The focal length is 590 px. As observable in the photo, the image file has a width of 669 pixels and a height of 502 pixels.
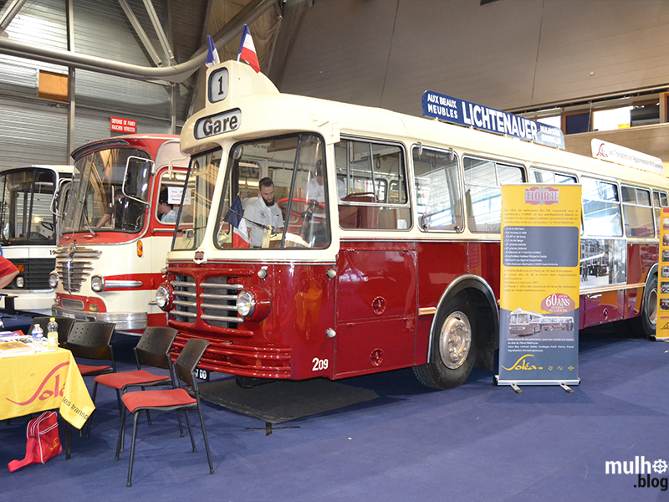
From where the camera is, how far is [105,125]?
17.0 meters

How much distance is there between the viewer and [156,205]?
24.7 ft

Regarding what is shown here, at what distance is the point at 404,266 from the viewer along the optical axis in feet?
18.4

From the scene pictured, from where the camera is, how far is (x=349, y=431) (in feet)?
16.8

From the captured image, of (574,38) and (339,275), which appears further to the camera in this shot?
(574,38)

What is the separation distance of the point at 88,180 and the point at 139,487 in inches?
202

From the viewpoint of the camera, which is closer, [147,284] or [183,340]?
[183,340]

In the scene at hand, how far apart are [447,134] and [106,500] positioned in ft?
15.3

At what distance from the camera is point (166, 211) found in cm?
765

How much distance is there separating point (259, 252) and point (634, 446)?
3460 millimetres

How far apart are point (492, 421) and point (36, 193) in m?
8.44

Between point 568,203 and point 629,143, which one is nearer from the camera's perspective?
point 568,203

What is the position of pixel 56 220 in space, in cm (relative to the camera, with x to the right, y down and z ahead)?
(-458, -50, 969)

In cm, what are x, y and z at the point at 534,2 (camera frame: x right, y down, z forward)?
(524, -648, 1533)

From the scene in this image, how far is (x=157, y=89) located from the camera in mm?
18290

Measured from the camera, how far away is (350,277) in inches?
205

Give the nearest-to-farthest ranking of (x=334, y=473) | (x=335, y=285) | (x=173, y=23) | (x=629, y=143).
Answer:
(x=334, y=473) → (x=335, y=285) → (x=629, y=143) → (x=173, y=23)

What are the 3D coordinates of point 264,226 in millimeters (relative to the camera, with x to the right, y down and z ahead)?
(-624, -221, 5257)

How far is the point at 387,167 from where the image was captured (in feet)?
18.2

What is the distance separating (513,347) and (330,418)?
2286mm

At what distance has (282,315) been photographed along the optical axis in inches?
194

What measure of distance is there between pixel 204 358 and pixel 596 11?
13.5m

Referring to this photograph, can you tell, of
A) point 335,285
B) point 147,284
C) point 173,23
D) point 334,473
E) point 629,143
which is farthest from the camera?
point 173,23
